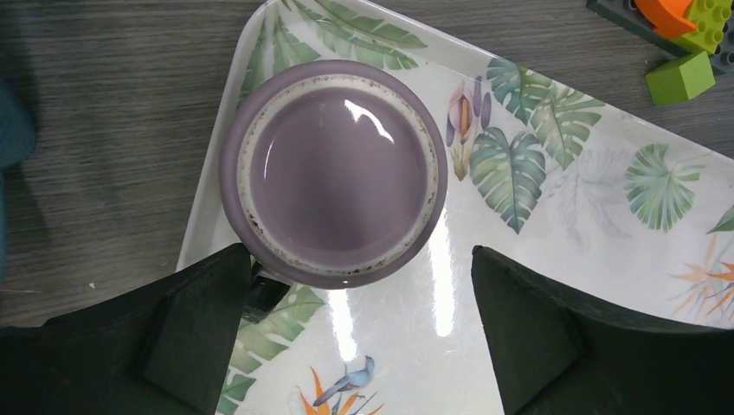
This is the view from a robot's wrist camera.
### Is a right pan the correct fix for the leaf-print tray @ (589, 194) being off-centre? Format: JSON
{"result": "yes"}

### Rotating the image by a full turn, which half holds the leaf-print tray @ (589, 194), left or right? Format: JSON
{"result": "right"}

